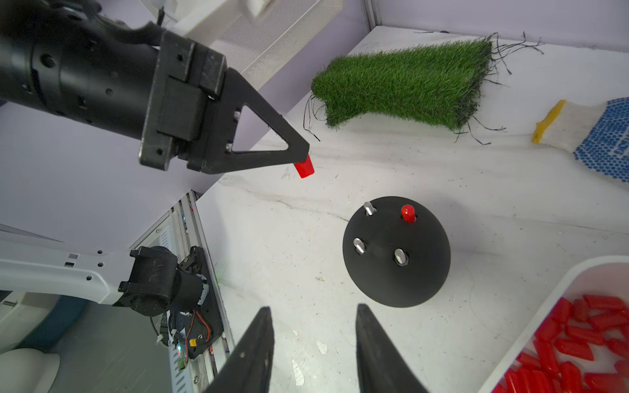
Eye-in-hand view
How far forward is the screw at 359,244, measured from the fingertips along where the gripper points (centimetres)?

approx. 11.9 centimetres

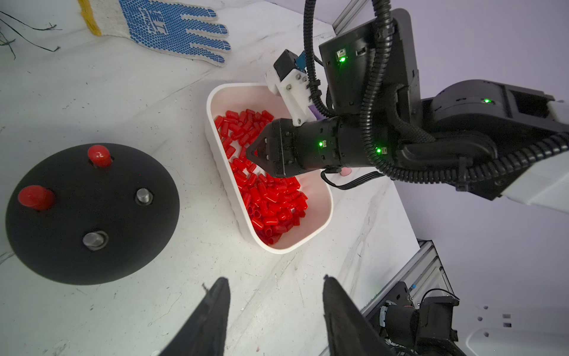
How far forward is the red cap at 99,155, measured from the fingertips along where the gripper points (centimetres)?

approx. 7.3 centimetres

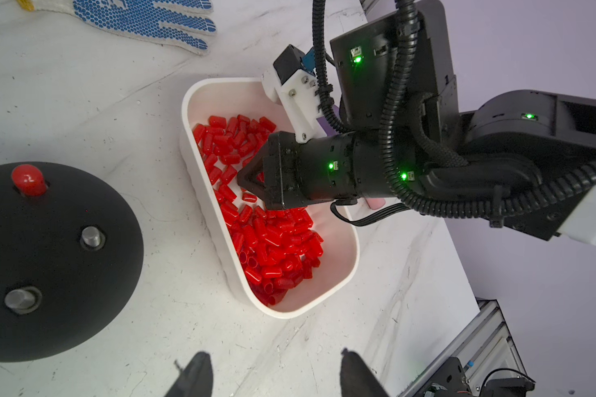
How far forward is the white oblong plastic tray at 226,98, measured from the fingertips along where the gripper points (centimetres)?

approx. 28.4 centimetres

